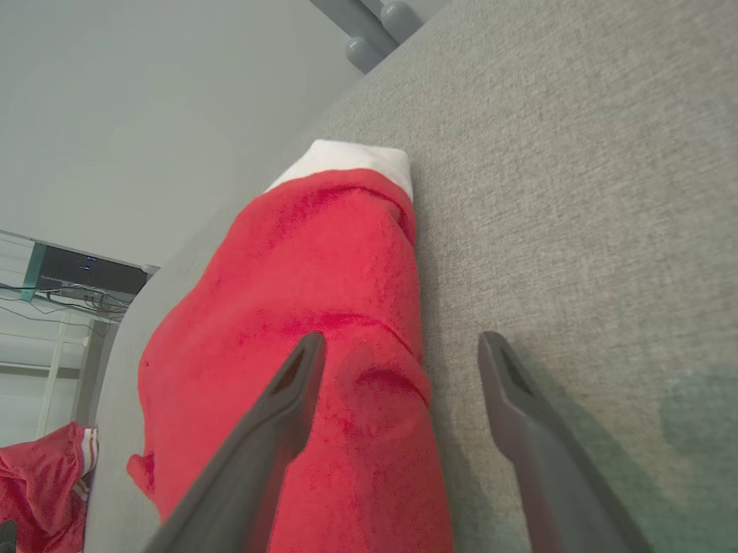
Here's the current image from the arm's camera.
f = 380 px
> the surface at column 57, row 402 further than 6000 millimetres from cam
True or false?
False
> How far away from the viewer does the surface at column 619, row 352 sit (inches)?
3.8 inches
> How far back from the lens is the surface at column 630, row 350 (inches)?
3.7 inches
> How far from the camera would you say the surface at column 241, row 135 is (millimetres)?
703 millimetres
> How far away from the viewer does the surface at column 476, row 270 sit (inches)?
5.5 inches
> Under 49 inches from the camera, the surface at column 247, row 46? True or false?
True
